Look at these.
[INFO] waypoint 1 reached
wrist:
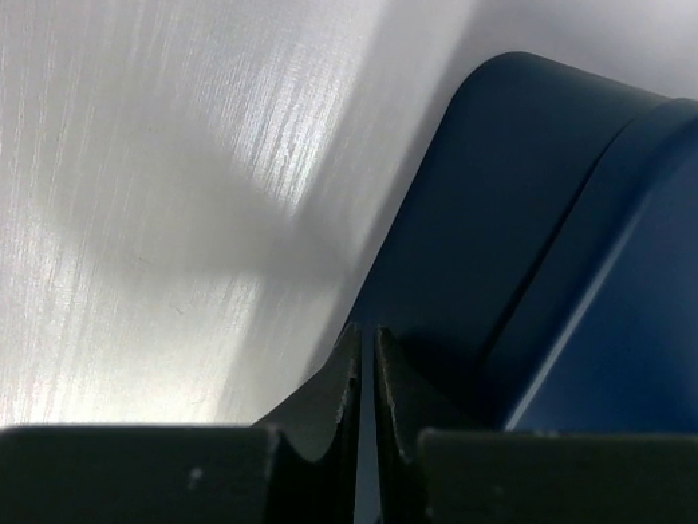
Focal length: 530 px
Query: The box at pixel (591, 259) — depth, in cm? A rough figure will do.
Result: 10 cm
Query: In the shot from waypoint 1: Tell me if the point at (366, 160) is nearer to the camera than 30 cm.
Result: yes
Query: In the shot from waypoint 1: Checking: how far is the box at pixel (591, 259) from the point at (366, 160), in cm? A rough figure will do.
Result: 7 cm
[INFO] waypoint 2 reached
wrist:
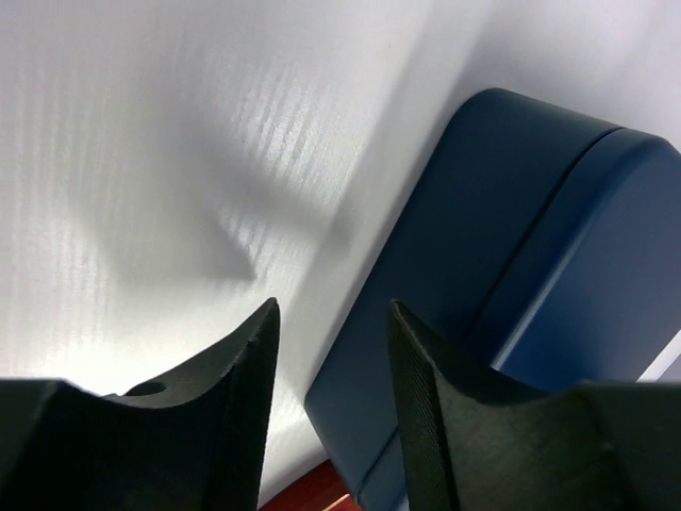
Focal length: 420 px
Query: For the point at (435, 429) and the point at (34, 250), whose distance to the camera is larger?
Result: the point at (34, 250)
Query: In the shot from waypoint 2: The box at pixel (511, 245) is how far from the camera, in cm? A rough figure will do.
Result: 13 cm
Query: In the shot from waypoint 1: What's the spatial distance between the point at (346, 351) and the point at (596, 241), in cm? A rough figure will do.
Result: 6 cm
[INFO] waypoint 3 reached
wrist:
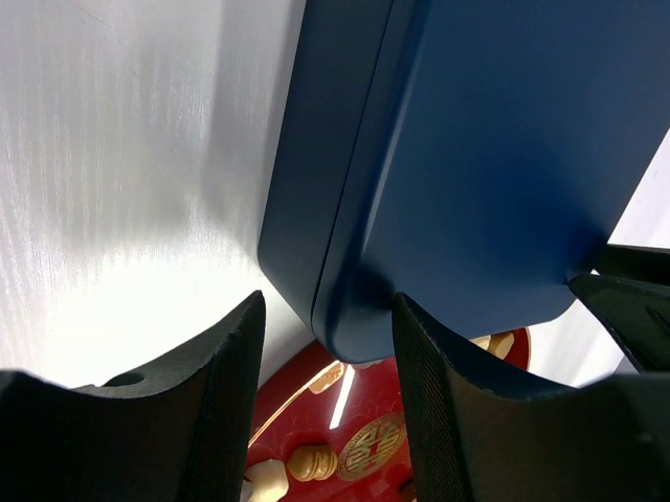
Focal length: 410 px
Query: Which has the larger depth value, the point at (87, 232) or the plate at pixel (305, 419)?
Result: the plate at pixel (305, 419)
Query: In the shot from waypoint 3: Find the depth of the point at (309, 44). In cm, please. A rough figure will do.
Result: 15 cm
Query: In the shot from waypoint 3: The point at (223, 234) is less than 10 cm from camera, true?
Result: no
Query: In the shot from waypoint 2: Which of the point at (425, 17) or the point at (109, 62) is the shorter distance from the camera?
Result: the point at (109, 62)
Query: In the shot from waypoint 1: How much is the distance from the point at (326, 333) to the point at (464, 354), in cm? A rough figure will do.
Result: 6 cm
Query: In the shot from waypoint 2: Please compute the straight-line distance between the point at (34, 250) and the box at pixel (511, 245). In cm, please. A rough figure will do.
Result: 14 cm
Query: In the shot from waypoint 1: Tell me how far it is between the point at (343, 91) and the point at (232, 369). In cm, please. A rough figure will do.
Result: 9 cm
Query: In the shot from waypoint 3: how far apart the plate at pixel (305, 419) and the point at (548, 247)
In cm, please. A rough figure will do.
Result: 17 cm
